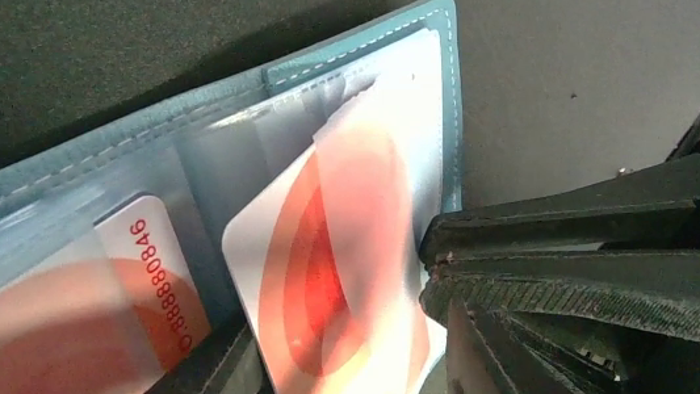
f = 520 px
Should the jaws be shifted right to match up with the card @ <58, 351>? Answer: No.
